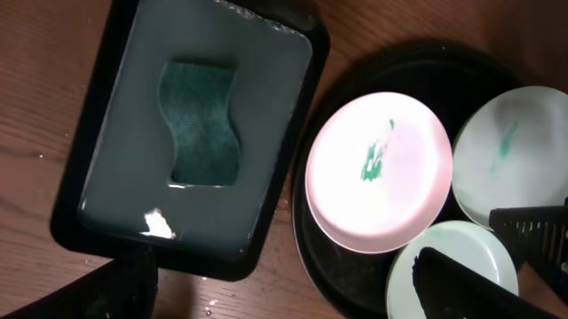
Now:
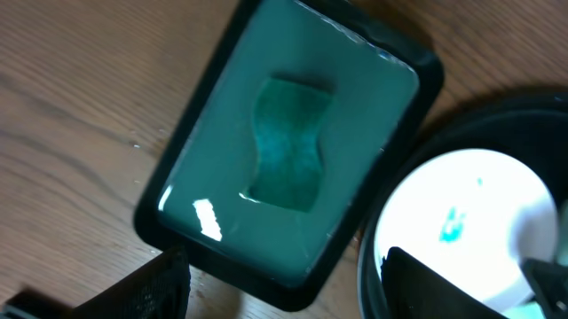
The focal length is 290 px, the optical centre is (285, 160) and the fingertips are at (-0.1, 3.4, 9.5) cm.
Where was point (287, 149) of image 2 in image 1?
[200, 130]
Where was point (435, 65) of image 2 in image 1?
[319, 29]
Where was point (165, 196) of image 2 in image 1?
[85, 200]
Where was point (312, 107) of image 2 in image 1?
[217, 85]
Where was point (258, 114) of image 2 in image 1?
[165, 100]
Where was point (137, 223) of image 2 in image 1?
[54, 235]
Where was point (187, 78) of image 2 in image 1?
[82, 76]
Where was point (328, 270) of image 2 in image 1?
[263, 236]
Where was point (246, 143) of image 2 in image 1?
[160, 130]
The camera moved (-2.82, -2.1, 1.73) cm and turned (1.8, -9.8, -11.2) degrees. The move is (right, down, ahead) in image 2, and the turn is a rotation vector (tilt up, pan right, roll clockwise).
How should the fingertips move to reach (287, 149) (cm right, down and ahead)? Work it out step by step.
In image 1: (200, 130)
Lens distortion: small
Corrected for the turn = (200, 130) rotated by (-1.8, 9.8, 11.2) degrees = (258, 129)
Disparity in x = 258 - 287 = -29 px
Pixels from centre = 258 - 285 = -27 px
Depth = (focal length × move right - pixels from centre × move ahead) / disparity = (290 × (-2.82) - (-27) × 1.73) / (-29) = (-817.8 - (-46.71)) / (-29) = -771.09 / (-29) = 26.6 cm
Right of the camera = (x - centre x) × depth / focal length = (287 - 285) × 26.6 / 290 = 0.2 cm
Down from the camera = (y - centre y) × depth / focal length = (149 - 160) × 26.6 / 290 = -1.0 cm
Offset = (right, down, depth) - fingertips = (0.2, -1.0, 26.6) - (-0.1, 3.4, 9.5) = (0.3, -4.4, 17.1) cm
If I closed now, would that point be between the fingertips? no
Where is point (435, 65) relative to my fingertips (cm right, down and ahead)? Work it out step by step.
In image 1: (319, 29)
Lens distortion: small
Corrected for the turn = (319, 29) rotated by (-1.8, 9.8, 11.2) degrees = (395, 49)
Disparity in x = 395 - 435 = -40 px
Pixels from centre = 395 - 285 = 110 px
Depth = (focal length × move right - pixels from centre × move ahead) / disparity = (290 × (-2.82) - 110 × 1.73) / (-40) = (-817.8 - 190.3) / (-40) = -1008.1 / (-40) = 25.2 cm
Right of the camera ≈ 13.2 cm
Down from the camera ≈ -8.4 cm
Offset = (right, down, depth) - fingertips = (13.2, -8.4, 25.2) - (-0.1, 3.4, 9.5) = (13.3, -11.8, 15.7) cm
If I closed now, would that point be between the fingertips? no
